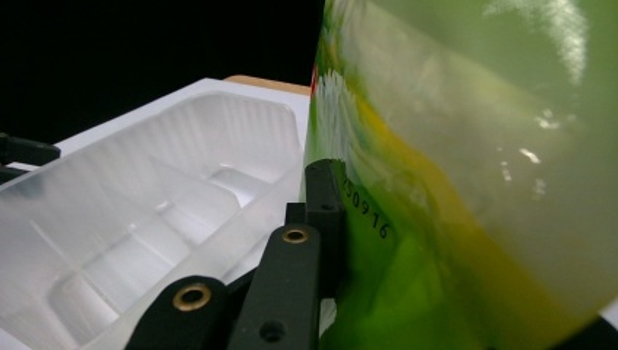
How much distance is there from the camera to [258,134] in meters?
0.324

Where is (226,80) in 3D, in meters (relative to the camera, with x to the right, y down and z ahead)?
(-0.173, -0.199, 0.671)

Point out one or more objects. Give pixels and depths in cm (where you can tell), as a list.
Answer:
- tray (145,241): 29.5 cm
- bag (465,175)

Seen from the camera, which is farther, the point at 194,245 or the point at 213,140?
the point at 213,140

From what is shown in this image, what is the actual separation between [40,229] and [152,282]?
94 mm

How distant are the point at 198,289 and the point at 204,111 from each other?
307mm

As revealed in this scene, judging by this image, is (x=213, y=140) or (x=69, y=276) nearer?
(x=69, y=276)

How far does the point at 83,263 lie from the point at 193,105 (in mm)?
178

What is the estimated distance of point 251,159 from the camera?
1.164 ft

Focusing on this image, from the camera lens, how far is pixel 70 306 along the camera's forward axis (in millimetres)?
247

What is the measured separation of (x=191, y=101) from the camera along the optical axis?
32.8 cm

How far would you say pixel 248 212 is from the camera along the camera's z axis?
0.244 m

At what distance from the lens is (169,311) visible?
2.08 inches

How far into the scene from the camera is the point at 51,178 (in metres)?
0.244

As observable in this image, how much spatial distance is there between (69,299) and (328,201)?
27.6 cm

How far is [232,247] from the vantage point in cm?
24.8

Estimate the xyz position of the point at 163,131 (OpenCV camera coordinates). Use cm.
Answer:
(-14.2, -4.2, 31.1)

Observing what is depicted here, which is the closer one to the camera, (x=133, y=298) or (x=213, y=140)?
(x=133, y=298)
